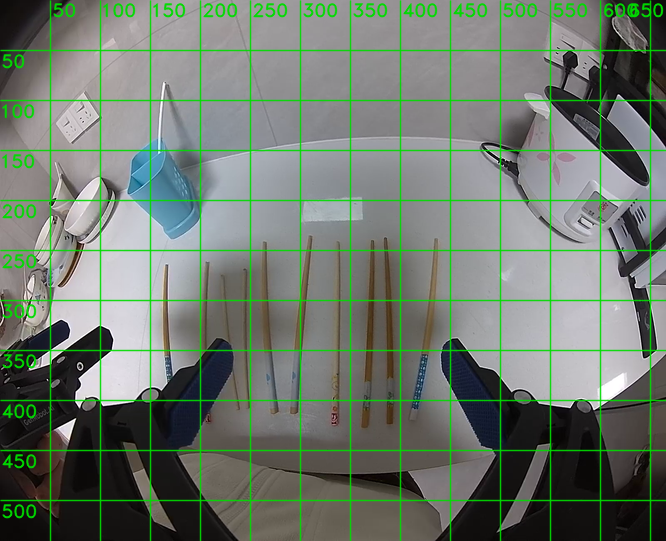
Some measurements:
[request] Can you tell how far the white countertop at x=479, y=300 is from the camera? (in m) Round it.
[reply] 0.30 m
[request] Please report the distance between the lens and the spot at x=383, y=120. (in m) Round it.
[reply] 0.42 m
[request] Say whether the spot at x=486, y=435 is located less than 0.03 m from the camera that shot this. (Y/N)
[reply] N
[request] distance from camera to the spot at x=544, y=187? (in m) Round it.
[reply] 0.30 m
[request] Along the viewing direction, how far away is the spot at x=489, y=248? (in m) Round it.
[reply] 0.34 m
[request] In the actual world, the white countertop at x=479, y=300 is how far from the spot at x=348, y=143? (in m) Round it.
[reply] 0.37 m
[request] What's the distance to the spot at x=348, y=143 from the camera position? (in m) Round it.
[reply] 0.46 m
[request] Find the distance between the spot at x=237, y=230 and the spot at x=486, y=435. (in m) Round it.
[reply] 0.41 m
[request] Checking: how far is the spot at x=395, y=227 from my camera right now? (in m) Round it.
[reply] 0.36 m
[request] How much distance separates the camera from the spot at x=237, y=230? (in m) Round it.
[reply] 0.39 m
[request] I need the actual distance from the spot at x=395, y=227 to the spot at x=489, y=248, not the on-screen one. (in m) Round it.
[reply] 0.15 m
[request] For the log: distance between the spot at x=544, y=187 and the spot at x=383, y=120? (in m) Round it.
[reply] 0.32 m
